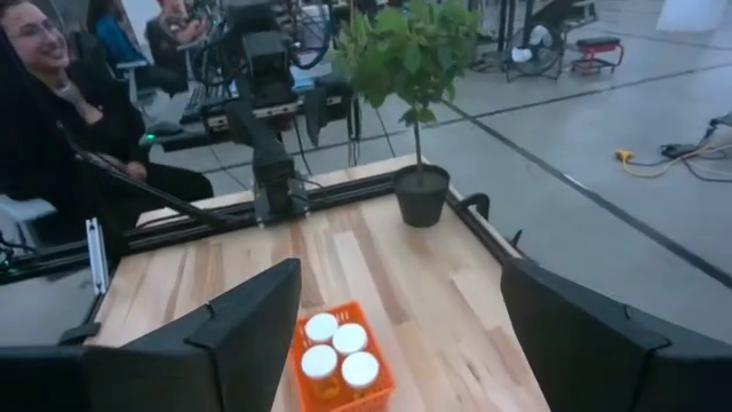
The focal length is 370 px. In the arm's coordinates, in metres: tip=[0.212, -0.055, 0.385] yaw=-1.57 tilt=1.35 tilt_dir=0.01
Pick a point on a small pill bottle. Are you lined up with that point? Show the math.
Small pill bottle: at (318, 364)
Where the gripper would land, going straight down: below the picture
Offset right in the picture ≈ -0.090 m
Offset up in the picture ≈ 0.200 m
Picture right, in the arm's axes = (cos(yaw), sin(yaw)) = (cos(-1.57), sin(-1.57)) = (0.001, -1.000)
Picture up, in the arm's axes = (-sin(yaw), cos(yaw)) = (1.000, 0.001)
Move = offset right × picture right + offset up × picture up = -0.090 × (0.001, -1.000) + 0.200 × (1.000, 0.001) = (0.200, 0.090) m
Goal = tip + move = (0.212, -0.055) + (0.200, 0.090) = (0.412, 0.035) m
Length of the move = √(0.200² + 0.090²) = 0.219 m
Lined up (within 0.02 m)? 0.219 ≥ 0.02, so no
